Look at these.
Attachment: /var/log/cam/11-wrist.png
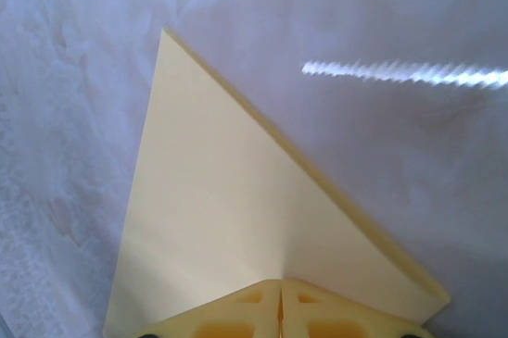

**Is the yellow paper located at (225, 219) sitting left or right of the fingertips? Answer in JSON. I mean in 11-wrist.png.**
{"result": "left"}

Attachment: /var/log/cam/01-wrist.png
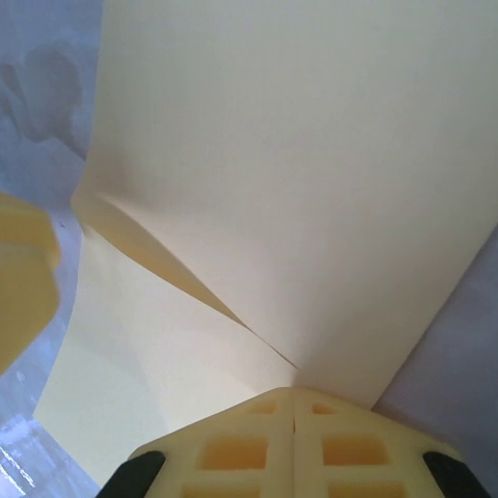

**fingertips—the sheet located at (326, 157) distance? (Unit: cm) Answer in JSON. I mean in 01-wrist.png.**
{"result_cm": 6}

